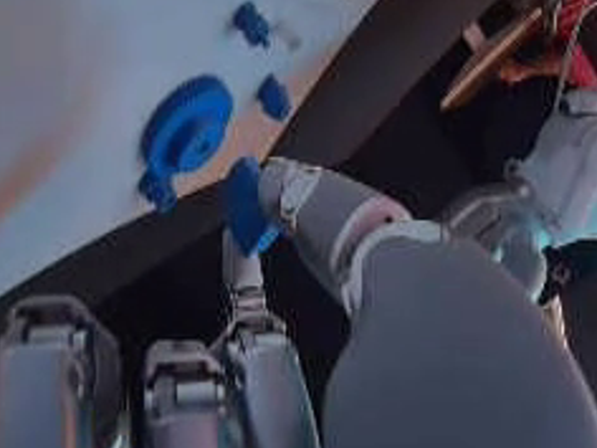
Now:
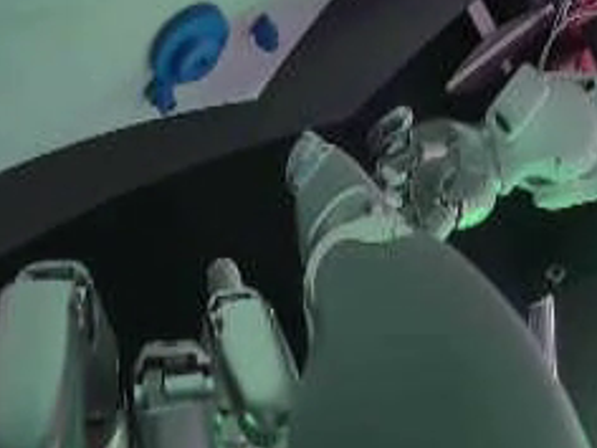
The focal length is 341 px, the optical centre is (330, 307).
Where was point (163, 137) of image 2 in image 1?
[158, 226]
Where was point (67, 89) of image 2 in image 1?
[41, 210]
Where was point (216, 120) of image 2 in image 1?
[219, 193]
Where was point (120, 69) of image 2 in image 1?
[100, 173]
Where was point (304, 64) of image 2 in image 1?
[311, 118]
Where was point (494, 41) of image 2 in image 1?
[485, 53]
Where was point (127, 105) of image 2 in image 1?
[118, 206]
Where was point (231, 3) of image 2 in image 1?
[235, 73]
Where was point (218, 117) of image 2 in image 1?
[221, 190]
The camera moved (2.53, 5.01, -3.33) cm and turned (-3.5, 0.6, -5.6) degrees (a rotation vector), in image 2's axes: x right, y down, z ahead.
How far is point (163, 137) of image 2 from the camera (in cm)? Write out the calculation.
Match in image 1: (158, 226)
Lens distortion: too large to triangulate
Estimated depth ≈ 31.7 cm
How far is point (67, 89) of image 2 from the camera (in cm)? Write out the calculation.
Match in image 1: (41, 210)
Lens distortion: too large to triangulate
Estimated depth ≈ 16.3 cm
